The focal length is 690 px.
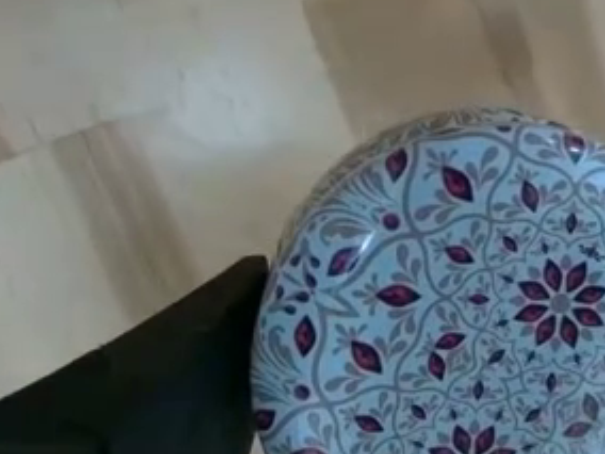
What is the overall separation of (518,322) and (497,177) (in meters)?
0.02

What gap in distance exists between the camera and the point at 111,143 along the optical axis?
0.16 meters

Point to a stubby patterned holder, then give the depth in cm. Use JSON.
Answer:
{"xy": [495, 337], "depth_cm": 8.2}

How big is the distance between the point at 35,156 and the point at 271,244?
54 mm

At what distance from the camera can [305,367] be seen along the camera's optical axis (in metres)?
0.09

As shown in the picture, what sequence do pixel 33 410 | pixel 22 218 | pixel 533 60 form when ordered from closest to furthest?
pixel 33 410 → pixel 533 60 → pixel 22 218

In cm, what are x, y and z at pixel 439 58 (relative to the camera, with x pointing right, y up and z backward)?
(3.0, 3.7, -14.7)

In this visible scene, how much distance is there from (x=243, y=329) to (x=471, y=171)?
0.117ft

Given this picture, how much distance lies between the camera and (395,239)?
8.2 centimetres

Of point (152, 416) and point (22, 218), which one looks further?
point (22, 218)

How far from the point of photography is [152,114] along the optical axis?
0.16 m

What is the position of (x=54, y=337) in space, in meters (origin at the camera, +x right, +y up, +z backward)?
(-0.054, -0.024, -0.169)

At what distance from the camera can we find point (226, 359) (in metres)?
0.09

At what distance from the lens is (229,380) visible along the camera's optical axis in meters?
0.09

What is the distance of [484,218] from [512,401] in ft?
0.08

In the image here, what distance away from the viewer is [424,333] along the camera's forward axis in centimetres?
8.4

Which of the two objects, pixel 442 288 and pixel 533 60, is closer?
pixel 442 288

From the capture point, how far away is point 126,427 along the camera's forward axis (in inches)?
2.61
